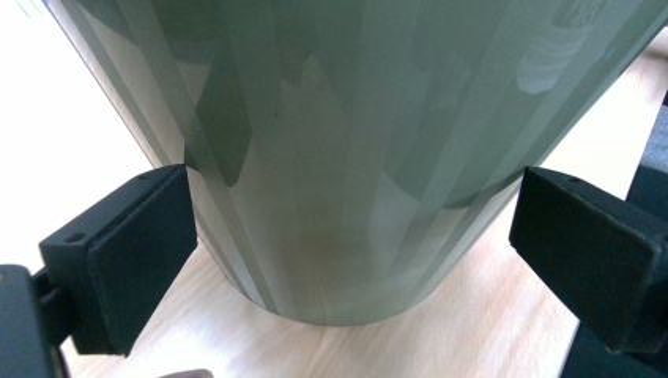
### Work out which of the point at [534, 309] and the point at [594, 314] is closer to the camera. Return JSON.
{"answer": "point at [594, 314]"}

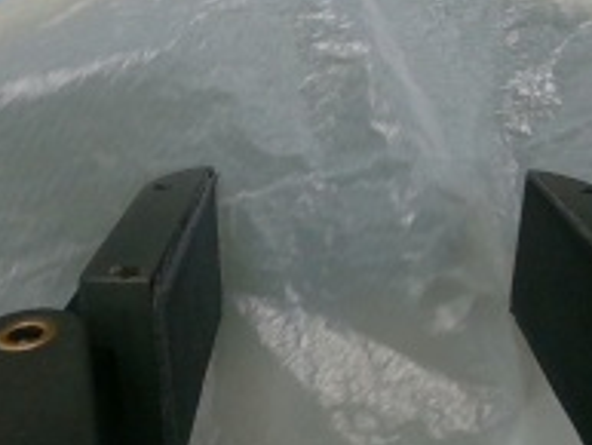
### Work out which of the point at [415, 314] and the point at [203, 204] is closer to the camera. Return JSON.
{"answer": "point at [203, 204]"}

